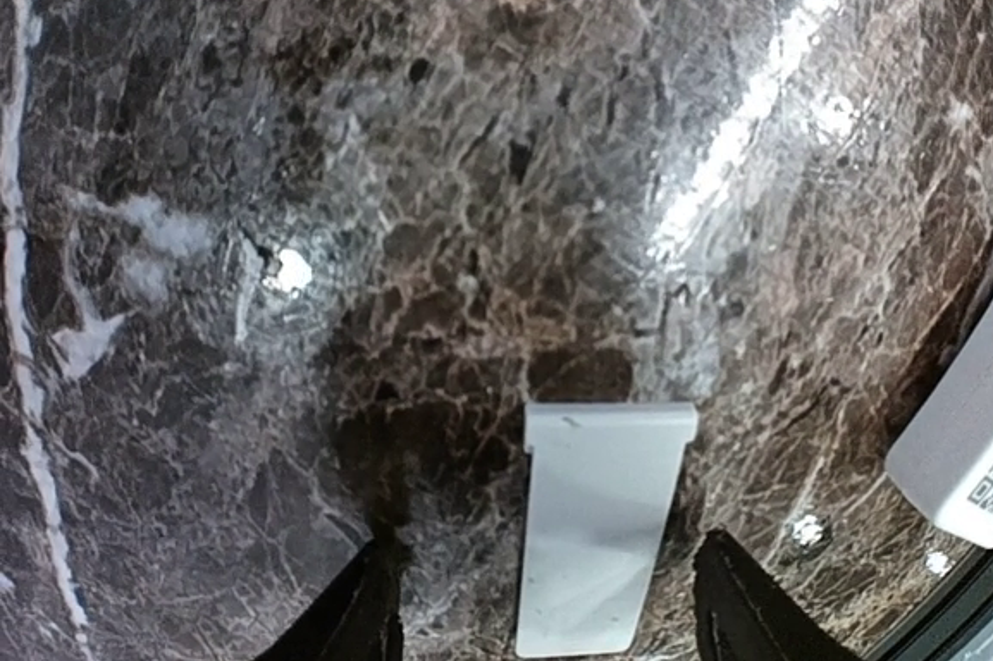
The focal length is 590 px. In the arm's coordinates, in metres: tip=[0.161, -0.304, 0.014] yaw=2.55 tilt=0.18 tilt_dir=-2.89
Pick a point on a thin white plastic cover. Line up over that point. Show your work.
Thin white plastic cover: pixel (606, 460)
Spot straight below the gripper: (547, 550)
Offset right in the picture ≈ 0.009 m
Offset up in the picture ≈ 0.021 m
Picture right, in the arm's axes = (cos(yaw), sin(yaw)) = (cos(2.55), sin(2.55)) = (-0.830, 0.558)
Picture up, in the arm's axes = (-sin(yaw), cos(yaw)) = (-0.558, -0.830)
Move = offset right · picture right + offset up · picture up = 0.009 · (-0.830, 0.558) + 0.021 · (-0.558, -0.830) = (-0.019, -0.012) m
Goal = tip + move = (0.161, -0.304) + (-0.019, -0.012) = (0.142, -0.316) m
Length of the move = √((-0.019)² + (-0.012)²) = 0.022 m
Lined up before moving (within 0.02 m)? 0.022 ≥ 0.02, so no
